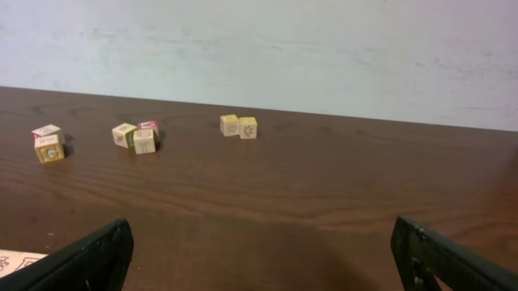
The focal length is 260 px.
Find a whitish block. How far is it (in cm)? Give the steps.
Pixel: (142, 136)
Edge pixels: (142, 129), (145, 152)
Apparent span = sqrt((145 - 142)**2 + (152 - 129)**2) = 23 px
True span ~ 3.8 cm
Distance = focal length * true span / apparent span = 260 * 3.8 / 23 = 43.0 cm
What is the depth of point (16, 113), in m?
0.528
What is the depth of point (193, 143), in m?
0.462
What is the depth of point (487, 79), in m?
0.518
